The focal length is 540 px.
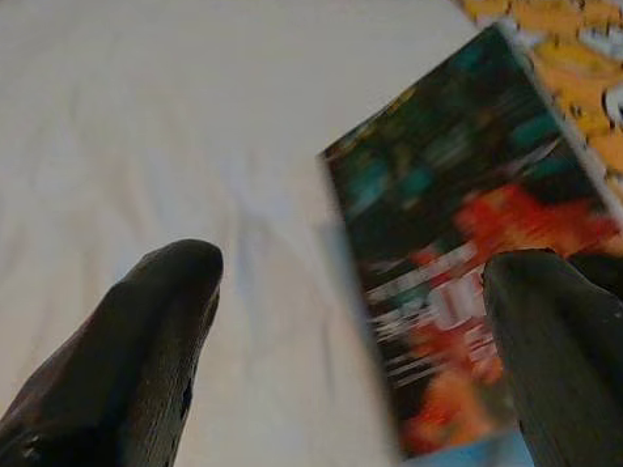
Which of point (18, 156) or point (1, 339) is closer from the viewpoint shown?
point (1, 339)

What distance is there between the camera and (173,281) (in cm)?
8.5

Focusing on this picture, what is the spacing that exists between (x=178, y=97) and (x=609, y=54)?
2.139ft

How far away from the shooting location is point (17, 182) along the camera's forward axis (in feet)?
1.360

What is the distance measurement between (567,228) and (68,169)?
0.372m

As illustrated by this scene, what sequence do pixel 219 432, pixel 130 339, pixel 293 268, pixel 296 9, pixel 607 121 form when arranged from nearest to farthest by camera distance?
pixel 130 339, pixel 219 432, pixel 293 268, pixel 607 121, pixel 296 9

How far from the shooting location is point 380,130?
0.366 meters

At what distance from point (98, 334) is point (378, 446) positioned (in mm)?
234

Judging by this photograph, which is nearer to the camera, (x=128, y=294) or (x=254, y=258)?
(x=128, y=294)

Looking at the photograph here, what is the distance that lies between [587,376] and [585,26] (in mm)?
1010

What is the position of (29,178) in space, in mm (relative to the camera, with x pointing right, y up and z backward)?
(-223, 43, -419)

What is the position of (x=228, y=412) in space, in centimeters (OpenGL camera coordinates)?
(-4.3, -9.3, -28.2)

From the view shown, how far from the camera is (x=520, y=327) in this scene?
3.53 inches

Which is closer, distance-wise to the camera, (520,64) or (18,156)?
(520,64)

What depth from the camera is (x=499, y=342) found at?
0.331 feet

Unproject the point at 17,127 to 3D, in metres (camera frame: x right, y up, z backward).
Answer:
(-0.268, 0.097, -0.481)

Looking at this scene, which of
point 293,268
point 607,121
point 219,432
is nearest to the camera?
point 219,432

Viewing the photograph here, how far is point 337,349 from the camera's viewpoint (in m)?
0.320

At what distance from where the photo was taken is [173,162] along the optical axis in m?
0.460

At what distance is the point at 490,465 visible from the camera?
27.0 centimetres

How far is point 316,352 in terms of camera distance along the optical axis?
12.48 inches

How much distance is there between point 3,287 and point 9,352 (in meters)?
0.054

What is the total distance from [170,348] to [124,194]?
0.366 metres
